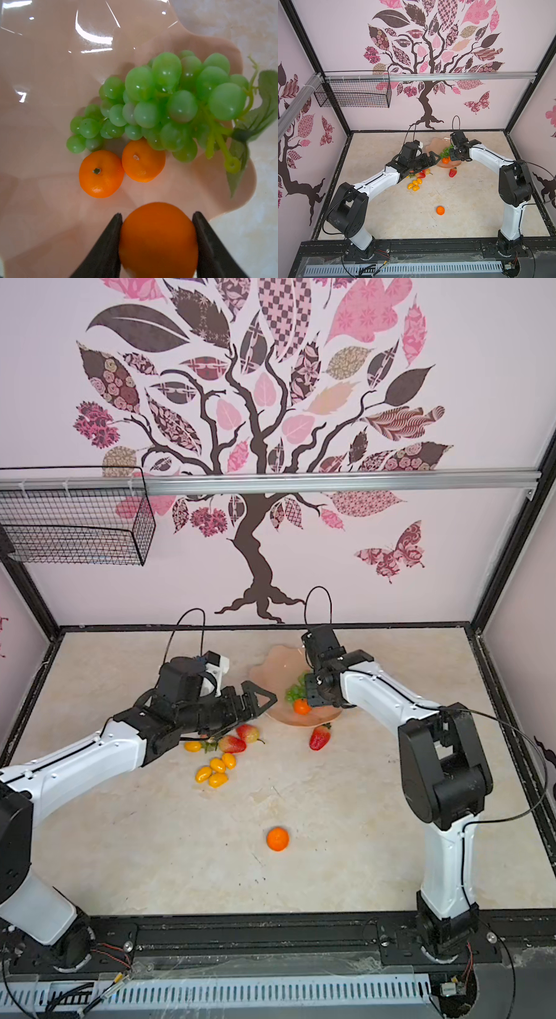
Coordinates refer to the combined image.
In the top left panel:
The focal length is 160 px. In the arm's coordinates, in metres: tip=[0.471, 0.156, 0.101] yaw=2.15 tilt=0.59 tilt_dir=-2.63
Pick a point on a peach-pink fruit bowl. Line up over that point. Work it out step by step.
Peach-pink fruit bowl: pixel (14, 120)
Where the gripper would land: (160, 223)
Error right in the picture ≈ -0.142 m
Error up in the picture ≈ 0.069 m
Picture right, in the arm's axes = (cos(yaw), sin(yaw)) = (cos(2.15), sin(2.15)) = (-0.547, 0.837)
Picture up, in the arm's axes = (-sin(yaw), cos(yaw)) = (-0.837, -0.547)
Move = error right × picture right + error up × picture up = -0.142 × (-0.547, 0.837) + 0.069 × (-0.837, -0.547) = (0.020, -0.157) m
Goal = tip + move = (0.471, 0.156) + (0.020, -0.157) = (0.491, -0.001) m
Length of the move = √(0.020² + (-0.157)²) = 0.158 m
Lined up to begin with (within 0.02 m)? 0.158 ≥ 0.02, so no
